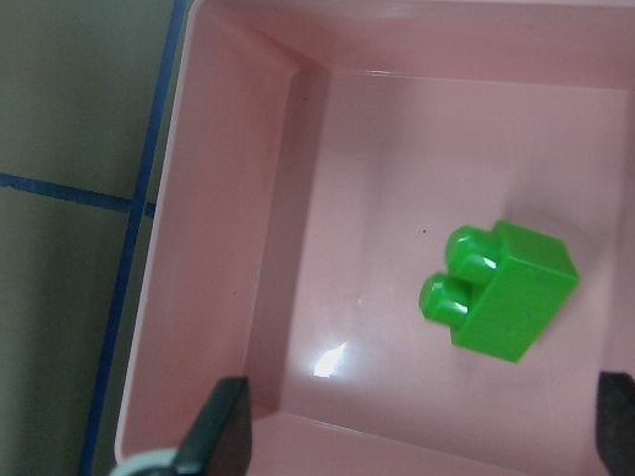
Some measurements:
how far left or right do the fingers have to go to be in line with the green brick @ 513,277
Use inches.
Right: 2.1 in.
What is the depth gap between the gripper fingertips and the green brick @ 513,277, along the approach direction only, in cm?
12.0 cm.
